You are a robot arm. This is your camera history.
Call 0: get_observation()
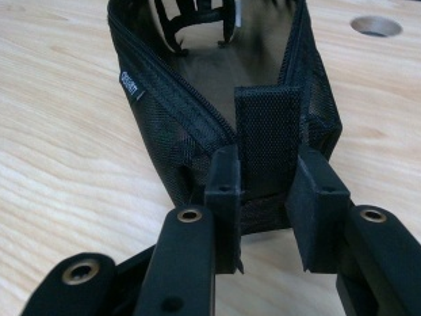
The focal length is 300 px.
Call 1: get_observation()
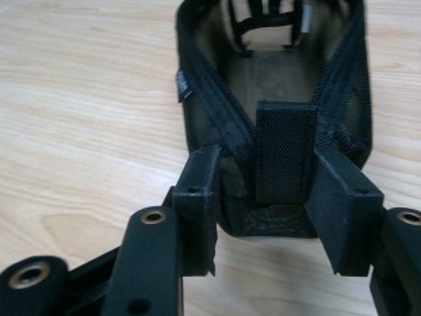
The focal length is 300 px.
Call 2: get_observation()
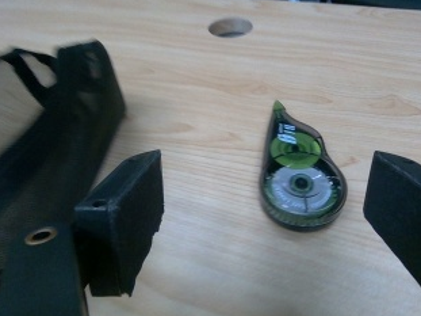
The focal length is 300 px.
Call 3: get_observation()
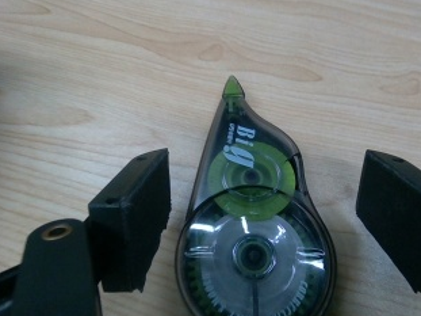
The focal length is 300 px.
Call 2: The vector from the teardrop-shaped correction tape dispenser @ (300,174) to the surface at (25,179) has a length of thirteen centimetres.
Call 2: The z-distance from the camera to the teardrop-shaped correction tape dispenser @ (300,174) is seventeen centimetres.
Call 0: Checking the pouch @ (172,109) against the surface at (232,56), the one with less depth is the pouch @ (172,109).
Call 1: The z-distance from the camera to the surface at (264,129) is nine centimetres.
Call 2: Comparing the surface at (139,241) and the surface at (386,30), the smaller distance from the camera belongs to the surface at (139,241).
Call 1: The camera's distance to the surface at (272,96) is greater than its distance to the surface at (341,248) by sixteen centimetres.
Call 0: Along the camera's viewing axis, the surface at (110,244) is fifteen centimetres out.
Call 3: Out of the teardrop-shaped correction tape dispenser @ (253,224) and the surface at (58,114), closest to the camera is the teardrop-shaped correction tape dispenser @ (253,224).
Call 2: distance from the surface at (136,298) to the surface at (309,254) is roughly nine centimetres
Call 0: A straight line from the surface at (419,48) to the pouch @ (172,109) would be twenty-six centimetres long.
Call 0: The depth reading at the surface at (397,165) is seventeen centimetres.
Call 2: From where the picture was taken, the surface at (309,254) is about fifteen centimetres away.
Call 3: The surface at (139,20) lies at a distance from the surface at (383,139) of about fifteen centimetres.
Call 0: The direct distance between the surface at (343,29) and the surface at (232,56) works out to thirteen centimetres.
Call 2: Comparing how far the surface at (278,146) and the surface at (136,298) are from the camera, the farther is the surface at (278,146).
